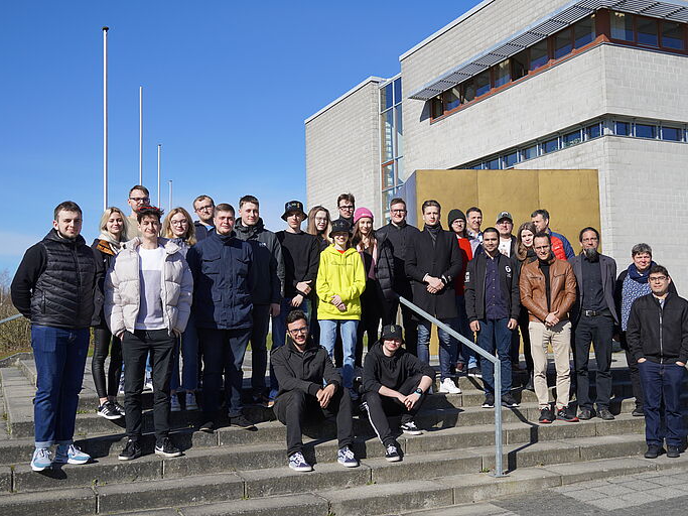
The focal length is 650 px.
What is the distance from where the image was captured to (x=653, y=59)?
18711mm

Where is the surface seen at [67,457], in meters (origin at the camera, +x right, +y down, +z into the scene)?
(-2.11, 1.52, 4.91)

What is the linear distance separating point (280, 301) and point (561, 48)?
16448 millimetres

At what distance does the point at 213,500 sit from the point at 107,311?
5.53ft

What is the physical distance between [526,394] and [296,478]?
133 inches

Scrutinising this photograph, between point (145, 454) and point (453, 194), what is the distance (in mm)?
9595

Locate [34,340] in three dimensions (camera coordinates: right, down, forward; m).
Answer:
(-2.29, 0.61, 4.73)

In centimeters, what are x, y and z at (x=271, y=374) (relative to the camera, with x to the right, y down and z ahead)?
(-72, 115, 635)

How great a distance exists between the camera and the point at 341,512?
16.2 ft

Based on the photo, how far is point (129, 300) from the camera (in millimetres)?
5090

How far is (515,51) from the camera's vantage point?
21.1 m

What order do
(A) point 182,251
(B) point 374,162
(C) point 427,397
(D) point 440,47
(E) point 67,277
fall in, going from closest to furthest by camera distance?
1. (E) point 67,277
2. (A) point 182,251
3. (C) point 427,397
4. (D) point 440,47
5. (B) point 374,162

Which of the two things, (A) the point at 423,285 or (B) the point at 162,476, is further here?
(A) the point at 423,285

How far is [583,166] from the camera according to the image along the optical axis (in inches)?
745

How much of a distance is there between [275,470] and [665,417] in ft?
13.3

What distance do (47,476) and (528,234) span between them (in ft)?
17.5

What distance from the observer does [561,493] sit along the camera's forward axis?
18.3 ft

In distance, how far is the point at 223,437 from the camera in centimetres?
562

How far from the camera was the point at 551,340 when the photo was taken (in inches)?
277

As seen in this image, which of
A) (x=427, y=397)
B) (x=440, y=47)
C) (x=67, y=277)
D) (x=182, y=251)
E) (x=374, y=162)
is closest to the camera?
(x=67, y=277)

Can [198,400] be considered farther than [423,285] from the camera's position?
No

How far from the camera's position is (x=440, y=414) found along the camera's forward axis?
662 centimetres

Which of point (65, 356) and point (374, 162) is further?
point (374, 162)
